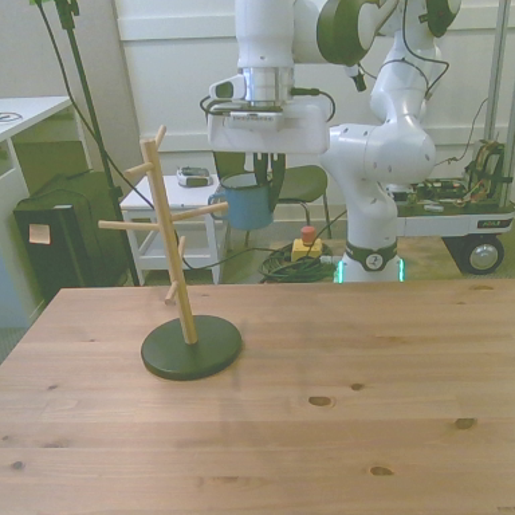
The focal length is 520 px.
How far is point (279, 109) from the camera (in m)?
0.800
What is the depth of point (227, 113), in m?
0.826
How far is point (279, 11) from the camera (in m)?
0.730
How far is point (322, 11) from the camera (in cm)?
76.2
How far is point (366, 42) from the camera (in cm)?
78.4
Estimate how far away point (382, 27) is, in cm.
110.2
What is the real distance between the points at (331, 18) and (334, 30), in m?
0.017
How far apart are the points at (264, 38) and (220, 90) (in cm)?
10.5
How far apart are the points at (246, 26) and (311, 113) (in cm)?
15.0
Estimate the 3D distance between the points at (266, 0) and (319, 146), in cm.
21.0
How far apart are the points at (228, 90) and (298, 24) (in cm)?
14.3
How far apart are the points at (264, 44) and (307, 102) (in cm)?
10.0
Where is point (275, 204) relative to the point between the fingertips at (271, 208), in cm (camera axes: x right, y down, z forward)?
0.7, -0.4, -1.2
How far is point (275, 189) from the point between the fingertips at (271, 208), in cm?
3.9
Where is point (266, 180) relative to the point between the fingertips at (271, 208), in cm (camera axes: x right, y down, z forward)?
-0.8, -4.0, -3.1
